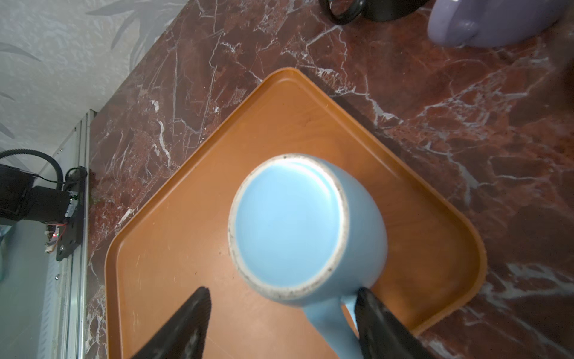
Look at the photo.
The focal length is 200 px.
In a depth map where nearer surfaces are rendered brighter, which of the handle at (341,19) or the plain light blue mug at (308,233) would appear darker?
the handle
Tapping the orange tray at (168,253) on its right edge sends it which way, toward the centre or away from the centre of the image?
away from the centre
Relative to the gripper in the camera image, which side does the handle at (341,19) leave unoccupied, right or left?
left
